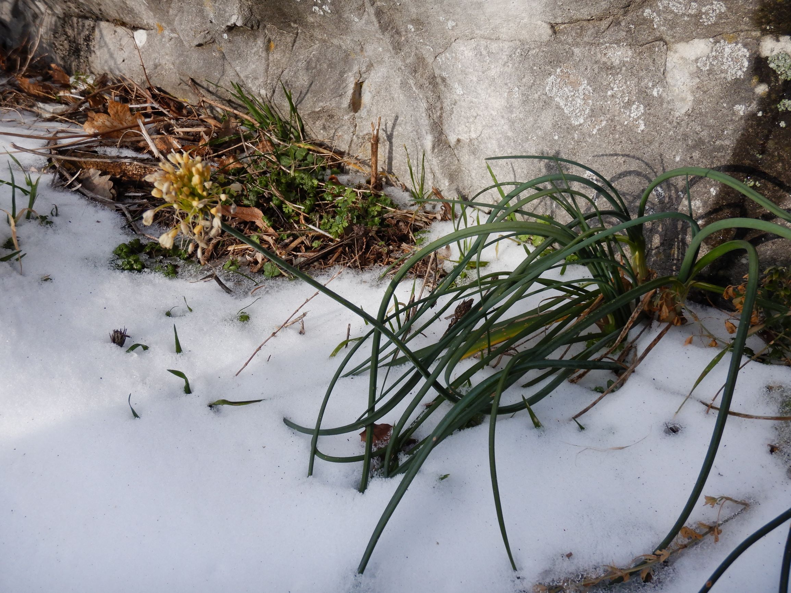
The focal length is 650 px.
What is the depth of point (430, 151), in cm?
46.8
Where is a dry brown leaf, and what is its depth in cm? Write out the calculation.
Position in the image: (111, 120)
Edge pixels: (82, 127), (139, 114)
Size in the image = √((139 - 82)² + (127 - 114)²) = 58 px
Physical size ≈ 4.7 cm
Distance from the camera = focal length · physical size / size in the image = 650 · 4.7 / 58 = 52.7 cm
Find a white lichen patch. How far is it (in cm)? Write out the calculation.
Position in the image: (570, 94)
Edge pixels: (555, 72), (586, 116)
Size in the image = √((586 - 555)² + (116 - 72)²) = 54 px
Physical size ≈ 3.3 cm
Distance from the camera = focal length · physical size / size in the image = 650 · 3.3 / 54 = 39.7 cm
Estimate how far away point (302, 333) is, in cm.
40.3
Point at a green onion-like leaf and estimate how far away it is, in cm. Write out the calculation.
Position in the image: (233, 402)
Edge pixels: (209, 404), (262, 400)
Size in the image = √((262 - 209)² + (404 - 400)²) = 53 px
Physical size ≈ 3.0 cm
Distance from the camera = focal length · physical size / size in the image = 650 · 3.0 / 53 = 36.8 cm
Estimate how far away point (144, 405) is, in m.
0.35
